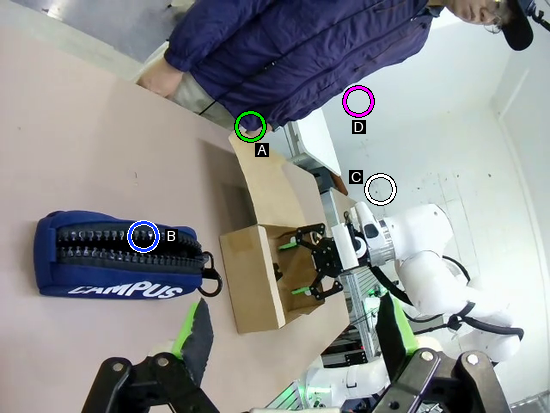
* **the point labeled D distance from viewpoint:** 261cm
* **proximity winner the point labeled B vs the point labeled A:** the point labeled B
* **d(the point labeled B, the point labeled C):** 336cm
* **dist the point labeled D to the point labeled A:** 215cm
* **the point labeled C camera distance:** 337cm
